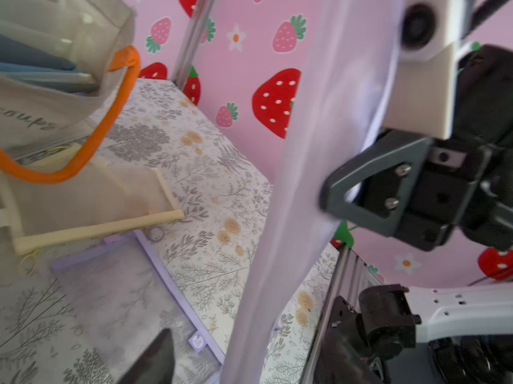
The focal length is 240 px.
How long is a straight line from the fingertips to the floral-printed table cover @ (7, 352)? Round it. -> Approximately 27 cm
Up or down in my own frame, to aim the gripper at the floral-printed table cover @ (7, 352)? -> Down
